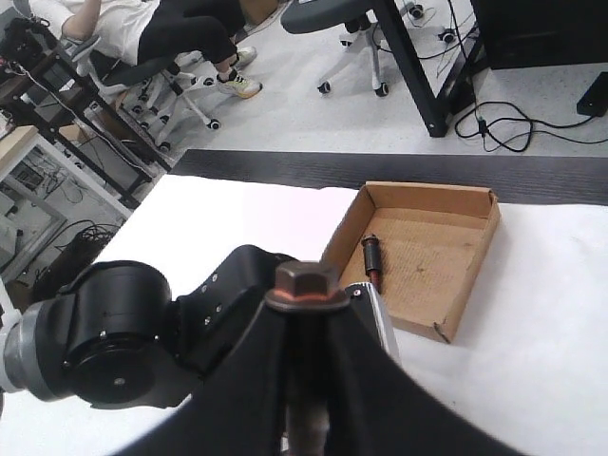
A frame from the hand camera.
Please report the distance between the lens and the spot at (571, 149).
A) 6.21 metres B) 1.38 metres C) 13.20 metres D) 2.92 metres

B

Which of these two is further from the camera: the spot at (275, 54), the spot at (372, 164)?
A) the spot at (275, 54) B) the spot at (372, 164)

A

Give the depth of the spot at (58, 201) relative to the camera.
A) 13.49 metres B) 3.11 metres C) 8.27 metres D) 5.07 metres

B

